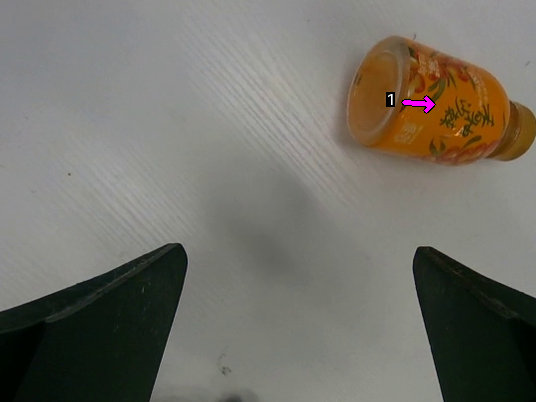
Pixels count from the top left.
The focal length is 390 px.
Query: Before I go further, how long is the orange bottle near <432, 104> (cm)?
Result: 12.2 centimetres.
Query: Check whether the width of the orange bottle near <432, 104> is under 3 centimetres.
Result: no
